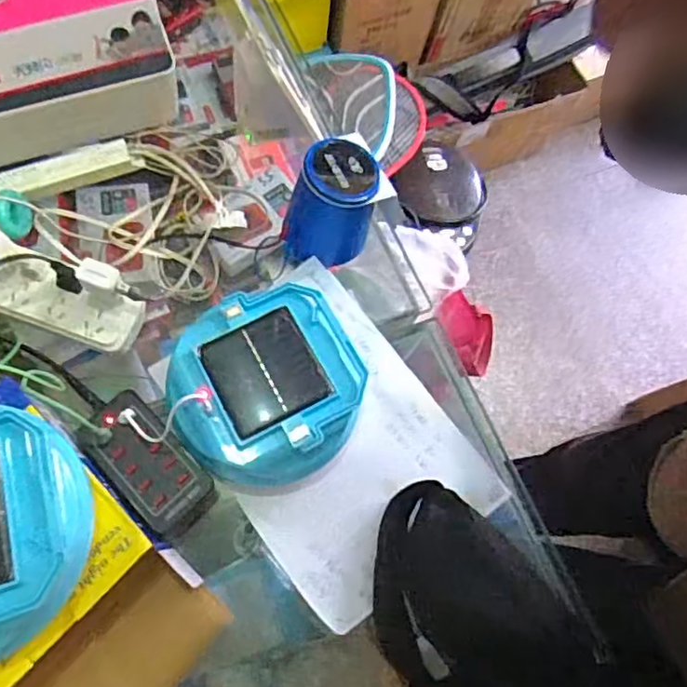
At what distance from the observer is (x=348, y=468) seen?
1.939 ft

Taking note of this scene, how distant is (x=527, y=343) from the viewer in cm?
154.3

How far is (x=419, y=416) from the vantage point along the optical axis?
0.62 meters

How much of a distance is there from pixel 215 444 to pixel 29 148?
15.21 inches

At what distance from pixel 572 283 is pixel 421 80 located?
0.62 meters

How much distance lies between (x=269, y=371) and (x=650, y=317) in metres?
1.34

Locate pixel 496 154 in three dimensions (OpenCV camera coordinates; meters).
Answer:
(0.388, -0.492, 1.595)

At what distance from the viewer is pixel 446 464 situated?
606 mm

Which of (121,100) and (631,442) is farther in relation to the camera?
(631,442)

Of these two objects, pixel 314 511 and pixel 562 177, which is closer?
pixel 314 511

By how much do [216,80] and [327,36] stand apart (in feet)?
1.57

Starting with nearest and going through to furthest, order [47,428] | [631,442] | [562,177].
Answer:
[47,428] → [631,442] → [562,177]

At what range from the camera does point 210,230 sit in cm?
61.6

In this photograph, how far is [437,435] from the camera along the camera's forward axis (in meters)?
0.62

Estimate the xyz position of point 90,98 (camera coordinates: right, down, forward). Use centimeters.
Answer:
(-25.7, -25.0, 57.8)

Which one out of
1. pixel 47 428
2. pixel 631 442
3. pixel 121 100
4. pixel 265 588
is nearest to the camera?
pixel 47 428

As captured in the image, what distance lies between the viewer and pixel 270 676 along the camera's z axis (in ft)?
2.26

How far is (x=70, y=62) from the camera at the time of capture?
1.815ft

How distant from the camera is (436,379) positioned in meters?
0.64

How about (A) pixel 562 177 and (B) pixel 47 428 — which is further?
(A) pixel 562 177

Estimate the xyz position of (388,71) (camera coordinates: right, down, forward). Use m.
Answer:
(0.092, -0.578, 1.271)

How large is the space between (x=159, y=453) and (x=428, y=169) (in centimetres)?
95.4

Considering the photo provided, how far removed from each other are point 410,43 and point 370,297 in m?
0.68
